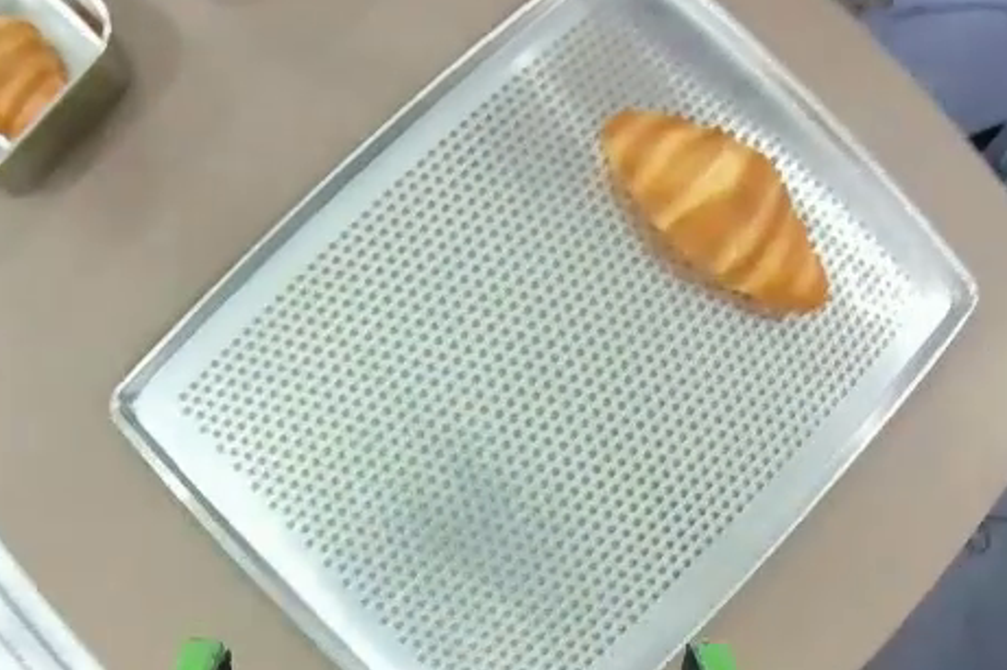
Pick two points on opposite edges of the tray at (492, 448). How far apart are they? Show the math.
Physical span ~ 30.9 cm
Edges: (350, 157), (758, 564)
Span in pixels = sqrt((758 - 350)**2 + (564 - 157)**2) = 576 px
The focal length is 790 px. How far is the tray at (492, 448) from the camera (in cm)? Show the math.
Depth = focal length * physical span / span in pixels = 790 * 30.9 / 576 = 42.4 cm
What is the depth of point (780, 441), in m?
0.403
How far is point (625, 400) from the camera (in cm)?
40.5
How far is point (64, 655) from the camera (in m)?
0.539
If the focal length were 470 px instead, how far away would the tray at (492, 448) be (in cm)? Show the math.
Depth = focal length * physical span / span in pixels = 470 * 30.9 / 576 = 25.2 cm
